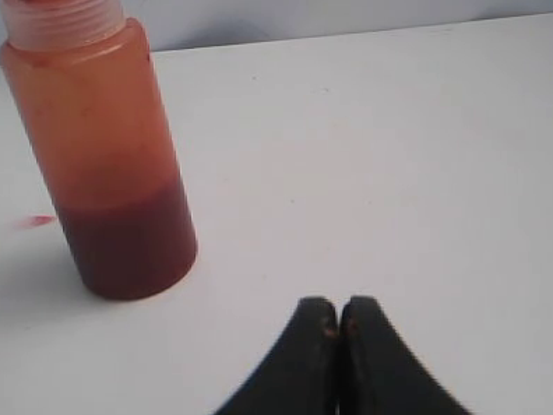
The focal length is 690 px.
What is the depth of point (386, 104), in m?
0.574
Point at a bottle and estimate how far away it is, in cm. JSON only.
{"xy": [74, 60], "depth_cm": 31.8}
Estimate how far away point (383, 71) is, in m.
0.626
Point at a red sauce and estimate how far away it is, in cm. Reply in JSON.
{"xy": [134, 249], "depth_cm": 38.1}
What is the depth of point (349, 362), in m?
0.094
